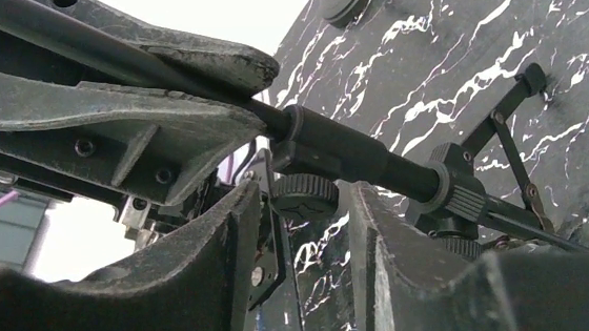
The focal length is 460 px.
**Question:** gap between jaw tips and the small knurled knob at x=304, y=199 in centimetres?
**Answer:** 1.0 centimeters

